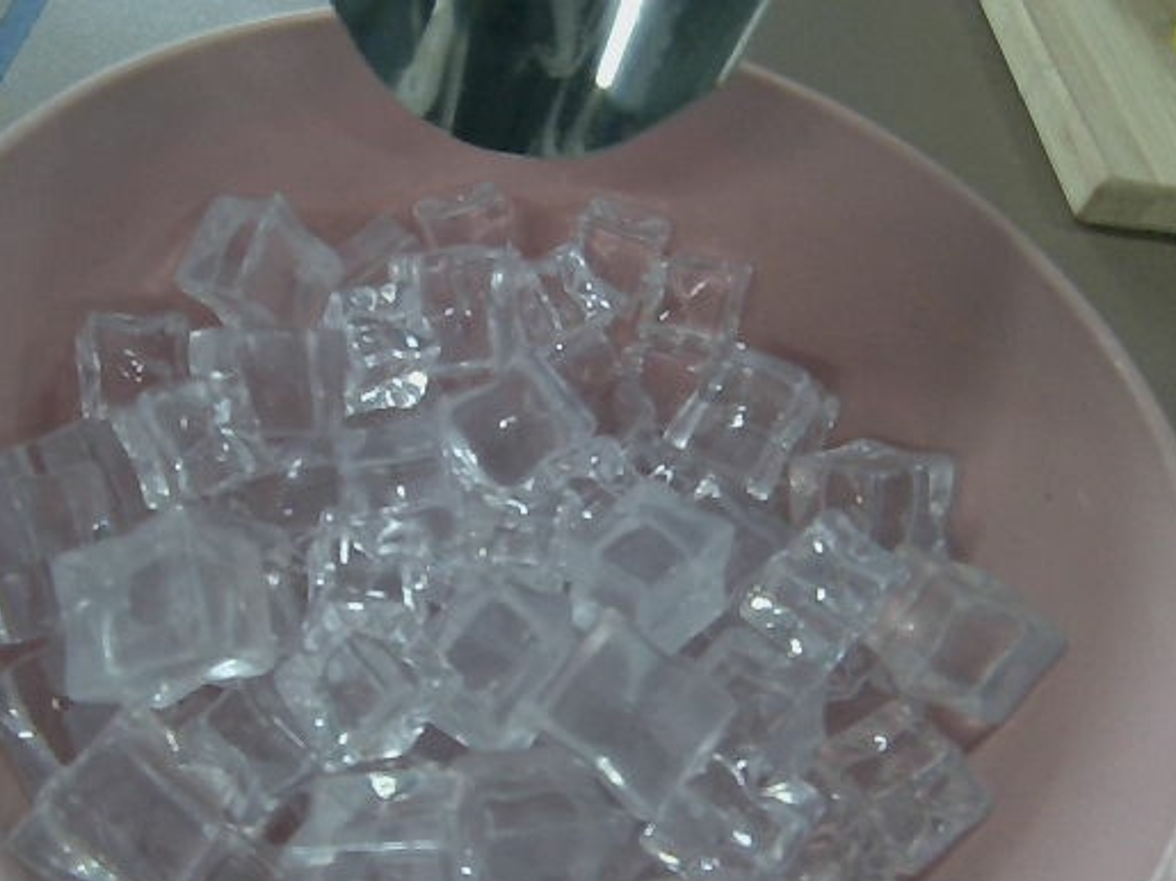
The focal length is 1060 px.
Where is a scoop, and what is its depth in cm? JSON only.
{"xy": [535, 78], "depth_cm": 15.4}
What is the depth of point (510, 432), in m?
0.199
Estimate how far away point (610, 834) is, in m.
0.160
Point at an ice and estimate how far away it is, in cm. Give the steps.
Pixel: (256, 263)
Endpoints: (201, 219), (320, 313)
Span in the image = sqrt((320 - 201)^2 + (313 - 219)^2) = 152 px
Actual span ≈ 2.9 cm
Distance from the camera = focal length * actual span / span in the image = 1060 * 2.9 / 152 = 20.2 cm
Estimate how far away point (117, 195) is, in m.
0.191
